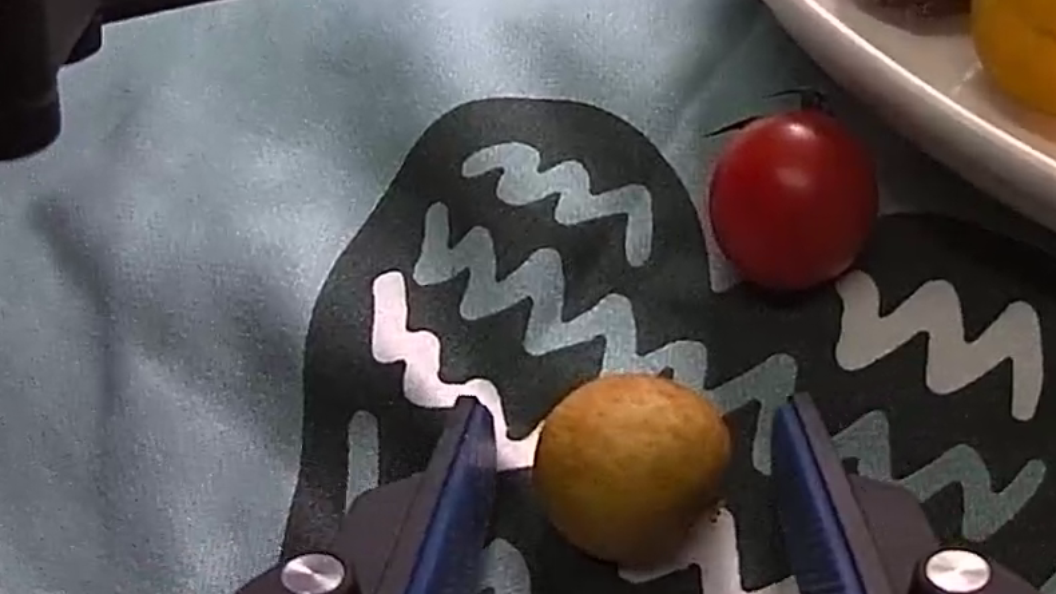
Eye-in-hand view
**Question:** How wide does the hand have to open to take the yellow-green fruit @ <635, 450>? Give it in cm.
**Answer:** about 3cm

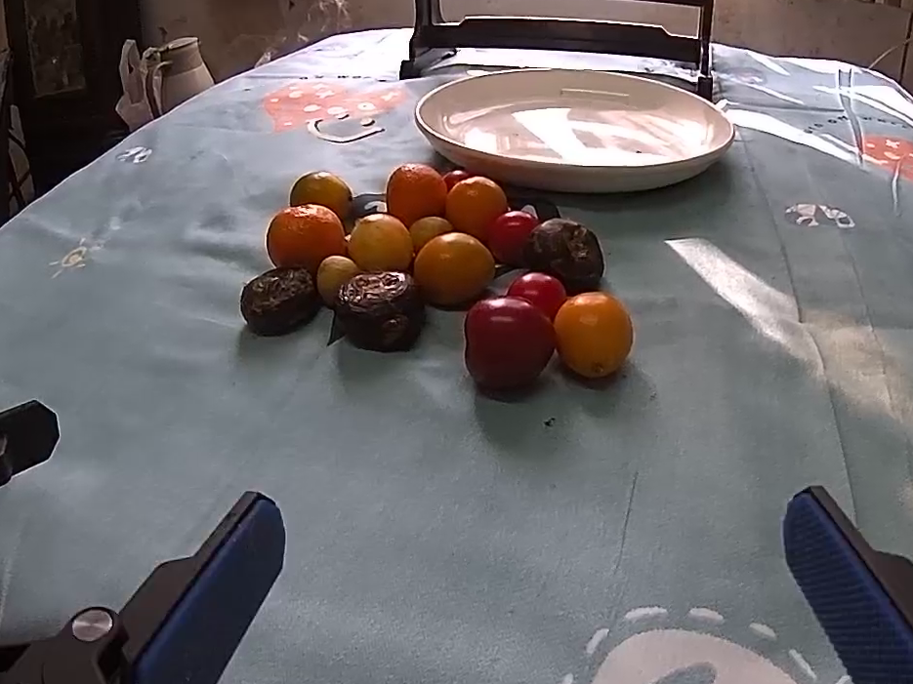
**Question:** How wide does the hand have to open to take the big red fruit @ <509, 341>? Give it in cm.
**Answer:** about 4cm

